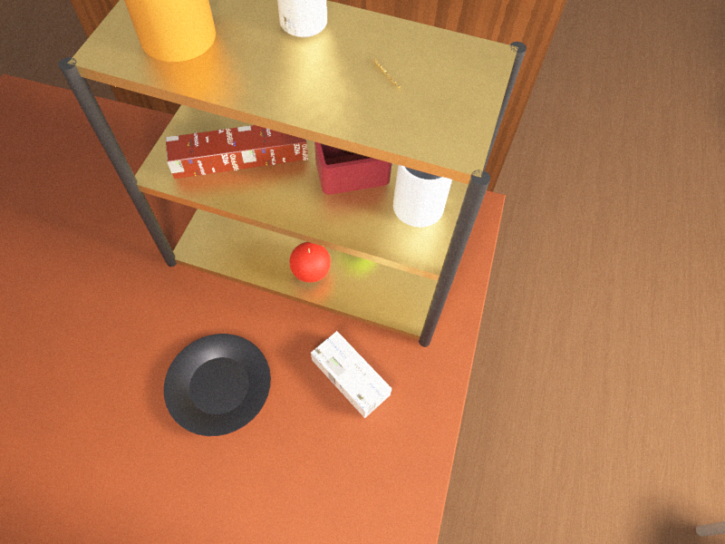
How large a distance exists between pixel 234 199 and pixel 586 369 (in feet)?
4.57

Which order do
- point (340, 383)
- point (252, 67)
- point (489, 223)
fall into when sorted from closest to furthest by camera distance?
point (252, 67) → point (340, 383) → point (489, 223)

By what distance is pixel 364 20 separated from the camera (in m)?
0.66

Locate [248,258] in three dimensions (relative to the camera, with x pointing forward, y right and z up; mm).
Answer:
(985, -194, 22)

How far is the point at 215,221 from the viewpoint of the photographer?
1018 millimetres

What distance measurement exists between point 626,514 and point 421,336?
1099mm

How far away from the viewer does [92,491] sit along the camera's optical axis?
81.4cm

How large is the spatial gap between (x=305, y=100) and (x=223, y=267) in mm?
448

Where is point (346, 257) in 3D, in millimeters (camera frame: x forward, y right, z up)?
(992, -27, 24)

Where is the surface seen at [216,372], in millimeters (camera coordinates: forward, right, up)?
(899, -229, -156)

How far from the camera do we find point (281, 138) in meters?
0.80

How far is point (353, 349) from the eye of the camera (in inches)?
35.09

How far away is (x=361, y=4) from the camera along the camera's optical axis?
114.1 cm

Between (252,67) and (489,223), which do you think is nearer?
(252,67)

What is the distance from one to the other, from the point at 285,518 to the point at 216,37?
2.067ft

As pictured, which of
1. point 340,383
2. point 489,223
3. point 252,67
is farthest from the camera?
point 489,223

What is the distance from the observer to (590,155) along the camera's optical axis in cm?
221.0

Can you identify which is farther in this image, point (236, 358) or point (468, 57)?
point (236, 358)

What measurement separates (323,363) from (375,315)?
0.400ft

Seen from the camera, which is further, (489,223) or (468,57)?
(489,223)

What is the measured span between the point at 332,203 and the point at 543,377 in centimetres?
122.9

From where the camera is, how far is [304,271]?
92.1 cm

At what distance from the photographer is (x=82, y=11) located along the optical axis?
1.36 metres
